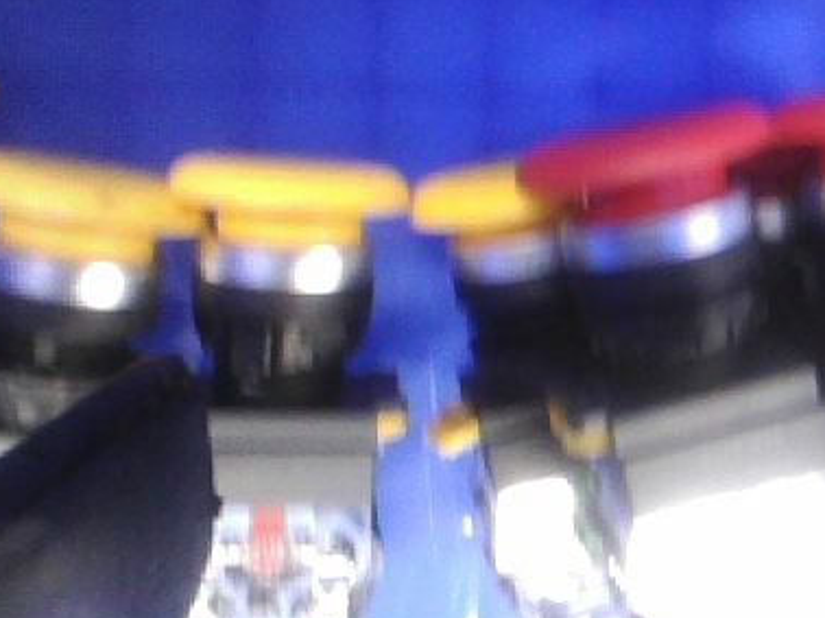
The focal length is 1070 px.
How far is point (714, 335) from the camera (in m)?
0.155
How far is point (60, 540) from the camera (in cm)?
7.7
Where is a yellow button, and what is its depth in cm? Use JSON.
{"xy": [472, 199], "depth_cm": 17.0}
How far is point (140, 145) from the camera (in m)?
0.191
